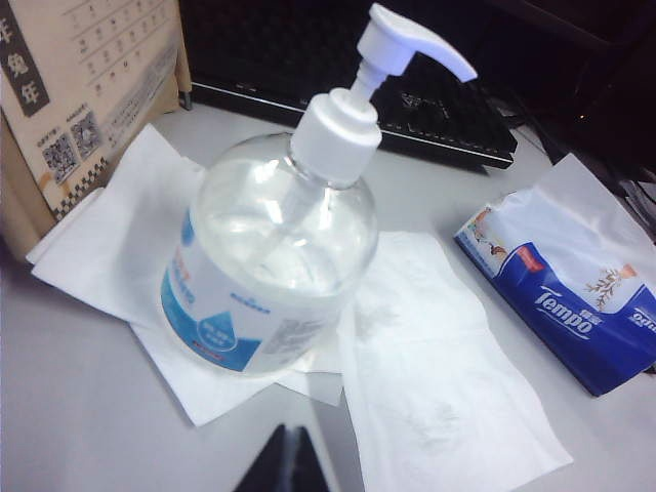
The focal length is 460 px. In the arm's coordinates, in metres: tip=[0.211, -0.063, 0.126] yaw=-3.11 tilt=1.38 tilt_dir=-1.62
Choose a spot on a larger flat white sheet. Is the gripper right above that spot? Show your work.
Larger flat white sheet: at (442, 400)
Where the gripper would land: below the picture
Gap right in the picture ≈ 0.124 m
Gap up in the picture ≈ 0.102 m
Picture right, in the arm's axes = (cos(yaw), sin(yaw)) = (cos(-3.11), sin(-3.11)) = (-1.000, -0.032)
Picture up, in the arm's axes = (-sin(yaw), cos(yaw)) = (0.032, -1.000)
Move = gap right * picture right + gap up * picture up = 0.124 * (-1.000, -0.032) + 0.102 * (0.032, -1.000) = (-0.121, -0.106) m
New position = tip + move = (0.211, -0.063) + (-0.121, -0.106) = (0.090, -0.169) m
Length of the move = sqrt((-0.121)^2 + (-0.106)^2) = 0.161 m
Lined up (within 0.02 m)? 0.161 >= 0.02, so no
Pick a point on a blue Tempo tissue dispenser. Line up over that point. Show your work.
Blue Tempo tissue dispenser: at (568, 298)
Where the gripper would land: below the picture
Gap right in the picture ≈ 0.221 m
Gap up in the picture ≈ 0.186 m
Picture right, in the arm's axes = (cos(yaw), sin(yaw)) = (cos(-3.11), sin(-3.11)) = (-1.000, -0.032)
Picture up, in the arm's axes = (-sin(yaw), cos(yaw)) = (0.032, -1.000)
Move = gap right * picture right + gap up * picture up = 0.221 * (-1.000, -0.032) + 0.186 * (0.032, -1.000) = (-0.215, -0.193) m
New position = tip + move = (0.211, -0.063) + (-0.215, -0.193) = (-0.004, -0.256) m
Length of the move = sqrt((-0.215)^2 + (-0.193)^2) = 0.289 m
Lined up before moving (within 0.02 m)? 0.289 >= 0.02, so no
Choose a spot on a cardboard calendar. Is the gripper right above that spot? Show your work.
Cardboard calendar: at (83, 91)
Where the gripper would land: below the picture
Gap right in the picture ≈ -0.103 m
Gap up in the picture ≈ 0.164 m
Picture right, in the arm's axes = (cos(yaw), sin(yaw)) = (cos(-3.11), sin(-3.11)) = (-1.000, -0.032)
Picture up, in the arm's axes = (-sin(yaw), cos(yaw)) = (0.032, -1.000)
Move = gap right * picture right + gap up * picture up = -0.103 * (-1.000, -0.032) + 0.164 * (0.032, -1.000) = (0.108, -0.161) m
New position = tip + move = (0.211, -0.063) + (0.108, -0.161) = (0.319, -0.224) m
Length of the move = sqrt(0.108^2 + (-0.161)^2) = 0.194 m
Lined up (within 0.02 m)? 0.194 >= 0.02, so no
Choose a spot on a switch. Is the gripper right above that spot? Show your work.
Switch: at (410, 47)
Where the gripper would land: below the picture
Gap right in the picture ≈ 0.012 m
Gap up in the picture ≈ 0.109 m
Picture right, in the arm's axes = (cos(yaw), sin(yaw)) = (cos(-3.11), sin(-3.11)) = (-1.000, -0.032)
Picture up, in the arm's axes = (-sin(yaw), cos(yaw)) = (0.032, -1.000)
Move = gap right * picture right + gap up * picture up = 0.012 * (-1.000, -0.032) + 0.109 * (0.032, -1.000) = (-0.009, -0.109) m
New position = tip + move = (0.211, -0.063) + (-0.009, -0.109) = (0.202, -0.172) m
Length of the move = sqrt((-0.009)^2 + (-0.109)^2) = 0.109 m
Lined up (within 0.02 m)? 0.109 >= 0.02, so no
